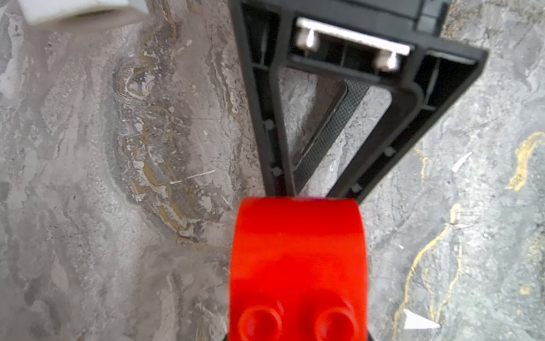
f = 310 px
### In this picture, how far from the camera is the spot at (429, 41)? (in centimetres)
Close to 7.4 centimetres.

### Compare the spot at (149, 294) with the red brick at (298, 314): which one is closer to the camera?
Pretty sure it's the red brick at (298, 314).

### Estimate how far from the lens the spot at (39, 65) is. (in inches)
Close to 7.4 inches.

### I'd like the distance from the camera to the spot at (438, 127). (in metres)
Its depth is about 0.162 metres.

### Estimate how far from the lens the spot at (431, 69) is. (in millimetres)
It's 82 millimetres away.

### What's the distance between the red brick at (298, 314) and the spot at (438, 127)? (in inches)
Somewhere around 5.3 inches.

